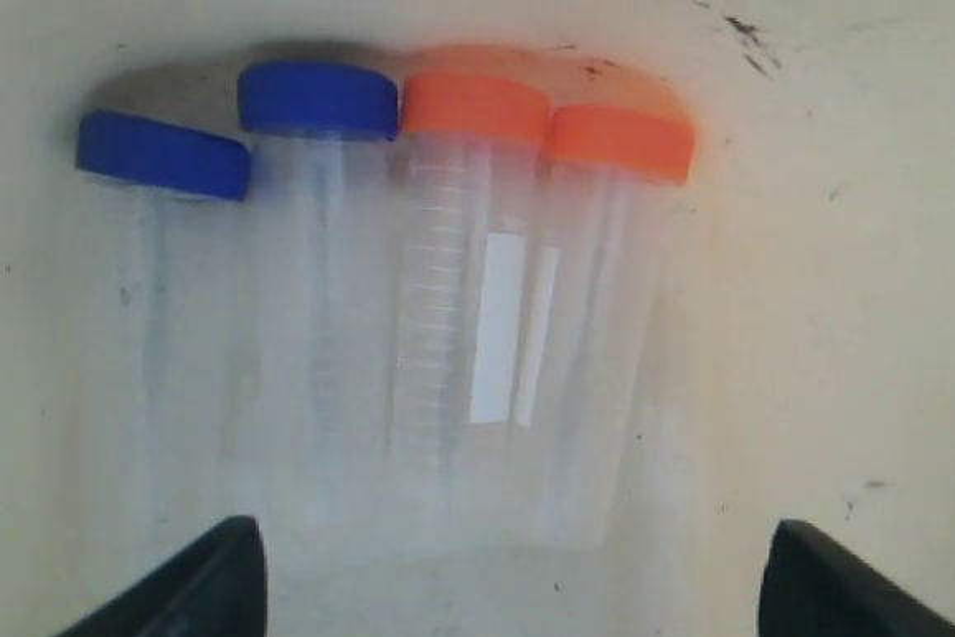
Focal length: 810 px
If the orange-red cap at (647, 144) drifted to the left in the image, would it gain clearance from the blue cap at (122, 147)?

no

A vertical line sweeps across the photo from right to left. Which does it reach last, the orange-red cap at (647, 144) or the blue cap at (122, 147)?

the blue cap

